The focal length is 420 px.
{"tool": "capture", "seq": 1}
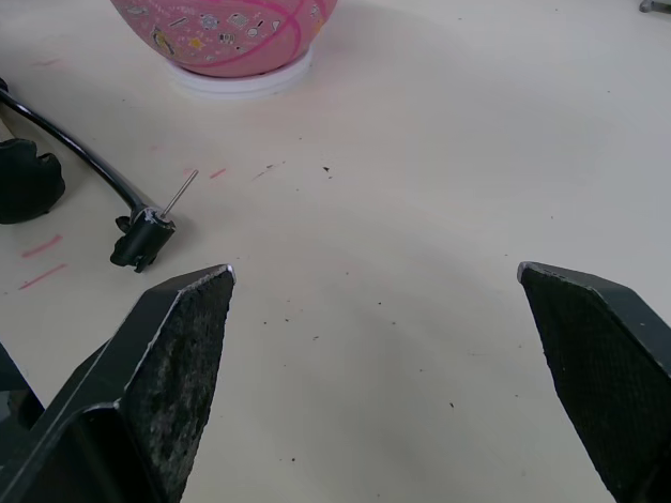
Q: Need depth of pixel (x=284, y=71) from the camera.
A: 31.4 cm
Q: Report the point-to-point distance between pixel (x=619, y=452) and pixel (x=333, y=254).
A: 15.8 cm
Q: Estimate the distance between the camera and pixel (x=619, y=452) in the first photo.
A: 6.7 cm
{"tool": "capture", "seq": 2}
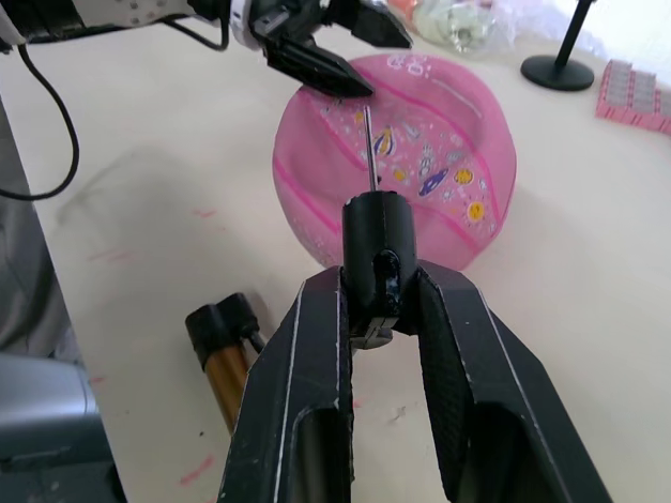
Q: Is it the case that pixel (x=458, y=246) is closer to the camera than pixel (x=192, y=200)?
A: yes
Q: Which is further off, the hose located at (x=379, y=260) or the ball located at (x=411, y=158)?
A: the ball
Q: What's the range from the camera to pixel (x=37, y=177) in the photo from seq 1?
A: 22.4 cm
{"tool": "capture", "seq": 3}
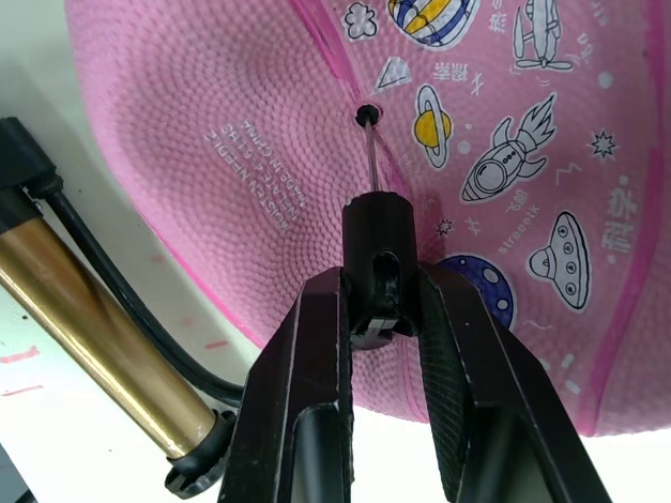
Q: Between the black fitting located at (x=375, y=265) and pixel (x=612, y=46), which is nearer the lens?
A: pixel (x=612, y=46)
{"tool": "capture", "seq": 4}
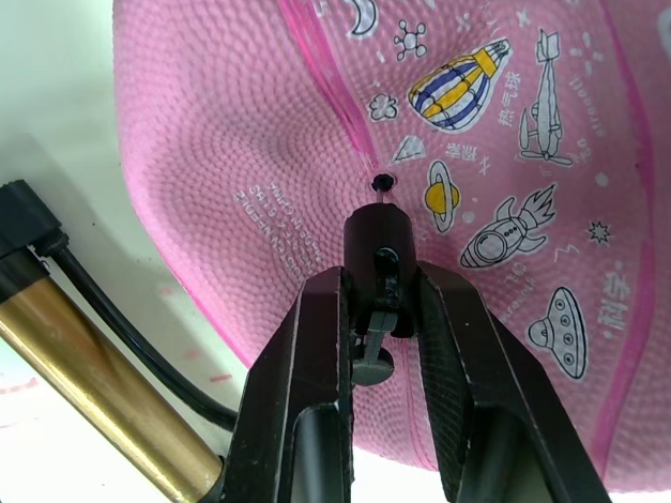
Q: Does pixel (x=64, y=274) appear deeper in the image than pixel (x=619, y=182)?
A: yes
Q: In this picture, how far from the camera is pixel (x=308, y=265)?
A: 11.3 cm
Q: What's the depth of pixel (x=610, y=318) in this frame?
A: 8.0 cm
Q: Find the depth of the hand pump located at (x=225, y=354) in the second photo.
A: 27.2 cm
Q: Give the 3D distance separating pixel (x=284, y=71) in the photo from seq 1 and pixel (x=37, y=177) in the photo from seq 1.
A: 17.8 cm
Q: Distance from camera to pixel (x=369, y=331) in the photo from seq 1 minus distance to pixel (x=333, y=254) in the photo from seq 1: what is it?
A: -3.3 cm
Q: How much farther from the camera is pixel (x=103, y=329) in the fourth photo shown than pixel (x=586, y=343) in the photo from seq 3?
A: 12.0 cm
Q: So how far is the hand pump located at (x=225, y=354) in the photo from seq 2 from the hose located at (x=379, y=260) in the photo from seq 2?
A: 20.9 cm
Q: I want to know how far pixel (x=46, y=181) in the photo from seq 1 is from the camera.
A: 22.7 cm
